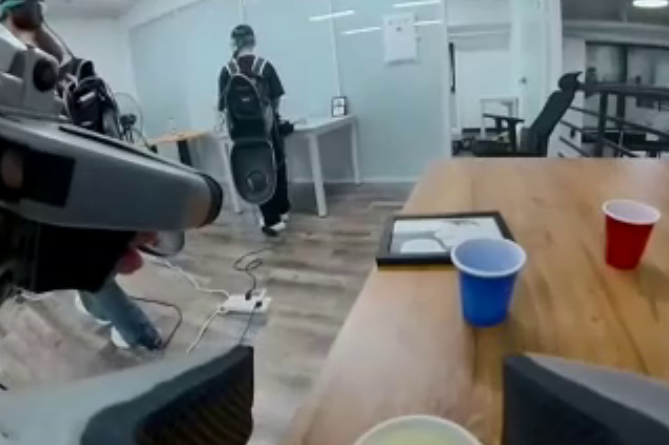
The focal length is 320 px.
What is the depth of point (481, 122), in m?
5.08
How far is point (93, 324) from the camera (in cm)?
140.8
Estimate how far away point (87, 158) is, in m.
0.09
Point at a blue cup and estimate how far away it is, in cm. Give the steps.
Location: (485, 263)
Endpoints: (484, 238), (501, 323)
Apparent size = sqrt((501 - 484)^2 + (323 - 238)^2) = 87 px
True size ≈ 9.3 cm
Depth = focal length * true size / apparent size = 320 * 9.3 / 87 = 34.2 cm
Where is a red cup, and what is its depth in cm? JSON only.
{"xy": [630, 223], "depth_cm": 33.2}
